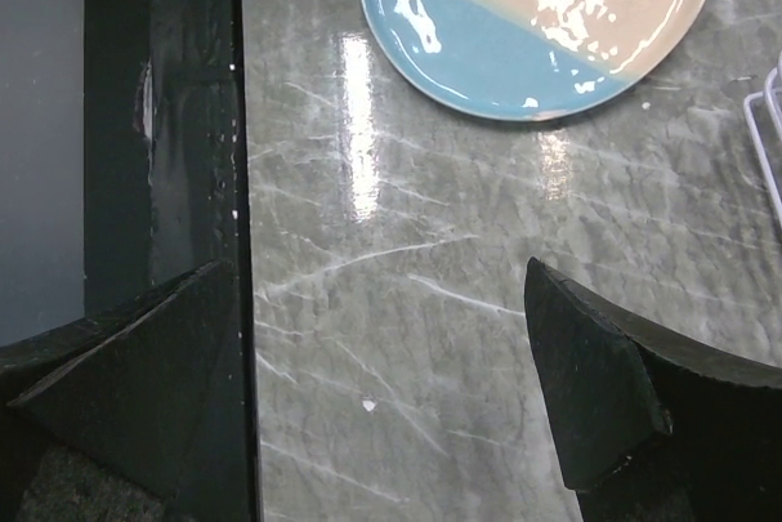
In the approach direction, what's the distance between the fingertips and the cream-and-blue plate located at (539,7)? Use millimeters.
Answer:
Along the gripper's pointing direction, the cream-and-blue plate located at (539,7) lies ahead of the fingertips by 207 mm.
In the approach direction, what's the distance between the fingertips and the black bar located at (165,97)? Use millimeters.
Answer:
Along the gripper's pointing direction, the black bar located at (165,97) lies ahead of the fingertips by 208 mm.
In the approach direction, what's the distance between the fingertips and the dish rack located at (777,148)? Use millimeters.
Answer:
Along the gripper's pointing direction, the dish rack located at (777,148) lies ahead of the fingertips by 129 mm.
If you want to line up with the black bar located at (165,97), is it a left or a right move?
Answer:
Relative to the gripper, the black bar located at (165,97) is on the left.
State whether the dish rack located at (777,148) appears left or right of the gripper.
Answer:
Aligning the TCP with the dish rack located at (777,148) requires a shift to the right.
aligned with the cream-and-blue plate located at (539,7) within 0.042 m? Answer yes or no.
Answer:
no
